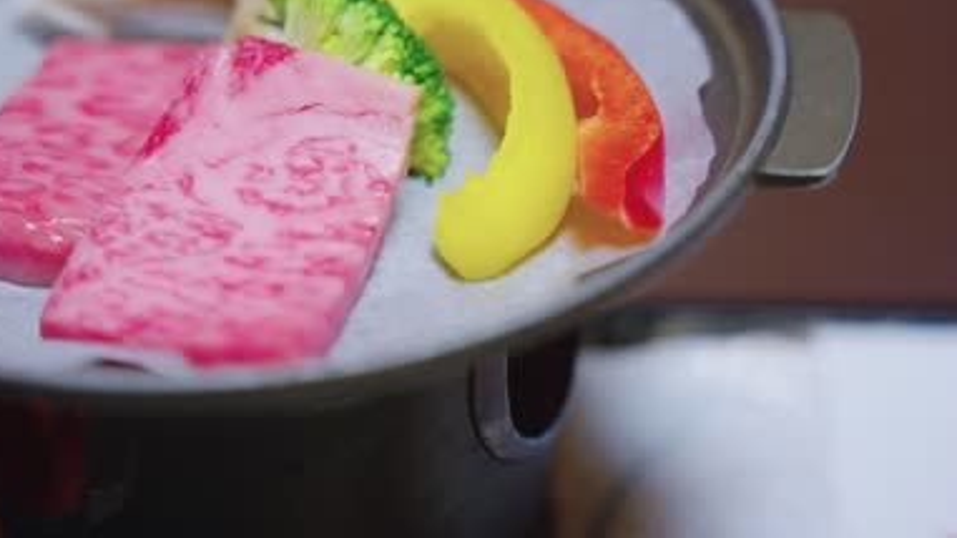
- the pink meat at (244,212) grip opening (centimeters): 4.8
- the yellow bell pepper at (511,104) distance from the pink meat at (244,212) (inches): 2.2
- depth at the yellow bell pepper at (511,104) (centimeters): 36.3
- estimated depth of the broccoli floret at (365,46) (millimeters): 369
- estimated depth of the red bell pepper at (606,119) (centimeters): 36.6
